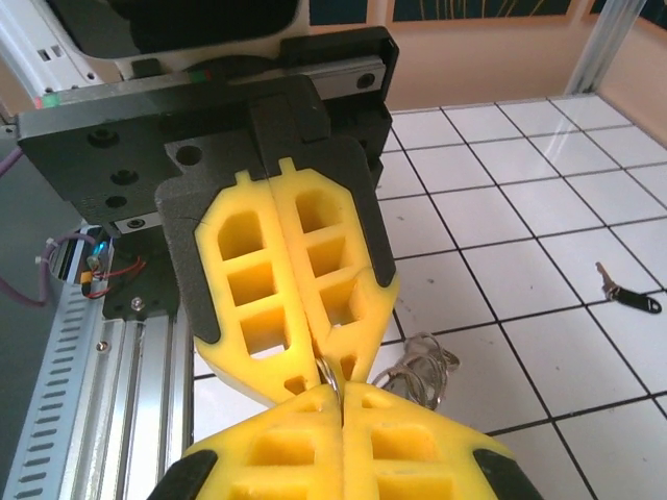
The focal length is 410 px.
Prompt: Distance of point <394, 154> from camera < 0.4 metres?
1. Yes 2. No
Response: 2

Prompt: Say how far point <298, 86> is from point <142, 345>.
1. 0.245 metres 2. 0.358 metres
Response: 2

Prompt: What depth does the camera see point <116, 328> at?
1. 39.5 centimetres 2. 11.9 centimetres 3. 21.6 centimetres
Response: 1

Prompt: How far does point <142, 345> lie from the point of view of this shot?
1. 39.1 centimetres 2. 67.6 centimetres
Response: 1

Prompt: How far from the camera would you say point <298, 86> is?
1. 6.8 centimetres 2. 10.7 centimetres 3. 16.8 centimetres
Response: 2

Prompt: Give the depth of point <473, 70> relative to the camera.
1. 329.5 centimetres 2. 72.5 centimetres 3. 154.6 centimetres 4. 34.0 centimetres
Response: 2

